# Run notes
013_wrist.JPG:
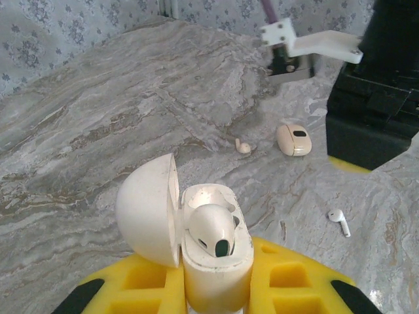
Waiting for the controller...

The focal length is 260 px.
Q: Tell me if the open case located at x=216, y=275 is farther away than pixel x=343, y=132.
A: Nope
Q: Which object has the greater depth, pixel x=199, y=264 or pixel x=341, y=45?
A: Pixel x=341, y=45
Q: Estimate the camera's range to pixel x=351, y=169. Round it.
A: 19 cm
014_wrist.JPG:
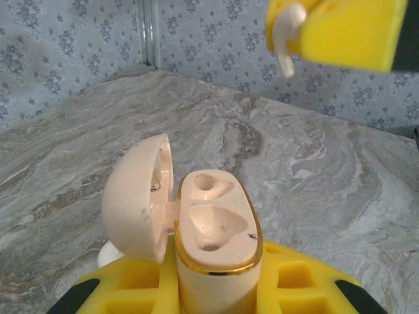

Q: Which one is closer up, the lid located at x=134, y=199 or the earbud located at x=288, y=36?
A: The lid
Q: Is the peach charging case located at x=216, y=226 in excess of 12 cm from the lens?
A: Nope
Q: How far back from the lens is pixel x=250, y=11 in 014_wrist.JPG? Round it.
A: 59 cm
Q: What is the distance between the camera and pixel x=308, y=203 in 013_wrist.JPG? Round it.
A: 31 cm
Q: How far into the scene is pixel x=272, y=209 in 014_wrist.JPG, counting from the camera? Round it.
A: 37 cm
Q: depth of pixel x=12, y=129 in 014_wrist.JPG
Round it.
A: 45 cm
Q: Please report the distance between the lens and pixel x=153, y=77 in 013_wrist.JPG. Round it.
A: 49 cm
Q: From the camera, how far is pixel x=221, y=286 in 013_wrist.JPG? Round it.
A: 6 cm
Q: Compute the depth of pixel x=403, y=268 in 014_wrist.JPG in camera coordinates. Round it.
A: 32 cm
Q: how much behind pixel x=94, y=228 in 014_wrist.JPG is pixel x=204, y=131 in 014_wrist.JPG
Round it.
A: 18 cm
